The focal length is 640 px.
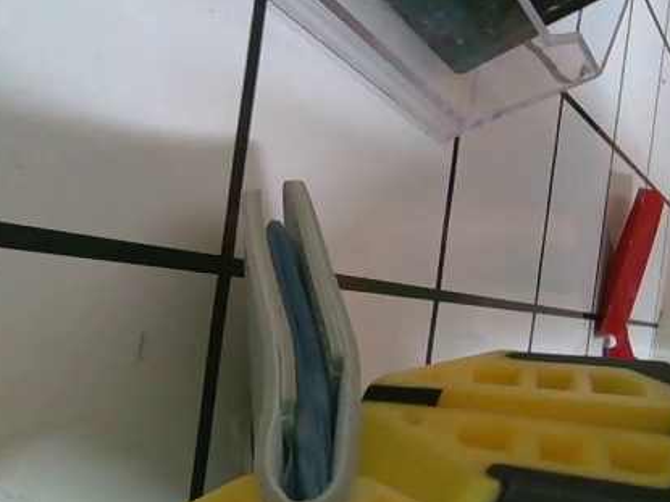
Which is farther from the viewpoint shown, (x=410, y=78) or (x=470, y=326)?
(x=470, y=326)

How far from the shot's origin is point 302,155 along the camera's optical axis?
0.503 ft

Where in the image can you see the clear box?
(428,5)

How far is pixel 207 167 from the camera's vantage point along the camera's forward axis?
12.9 cm

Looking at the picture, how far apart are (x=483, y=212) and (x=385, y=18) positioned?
91 millimetres

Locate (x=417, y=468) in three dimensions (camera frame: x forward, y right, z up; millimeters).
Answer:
(111, 14, -38)

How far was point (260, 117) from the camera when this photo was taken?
0.14 metres

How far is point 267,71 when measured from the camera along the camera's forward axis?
141 millimetres

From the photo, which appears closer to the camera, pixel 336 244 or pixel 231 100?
pixel 231 100

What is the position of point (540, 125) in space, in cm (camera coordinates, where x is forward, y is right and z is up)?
(28.2, 8.8, 5.4)

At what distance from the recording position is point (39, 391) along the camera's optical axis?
102 mm

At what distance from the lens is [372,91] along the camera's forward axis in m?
0.17

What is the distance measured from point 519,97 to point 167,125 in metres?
0.13

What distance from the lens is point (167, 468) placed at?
0.412ft

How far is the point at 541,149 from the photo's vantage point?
285 millimetres

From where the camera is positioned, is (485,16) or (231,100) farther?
(485,16)

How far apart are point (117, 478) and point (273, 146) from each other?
0.254 ft

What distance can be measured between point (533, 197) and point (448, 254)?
0.08m
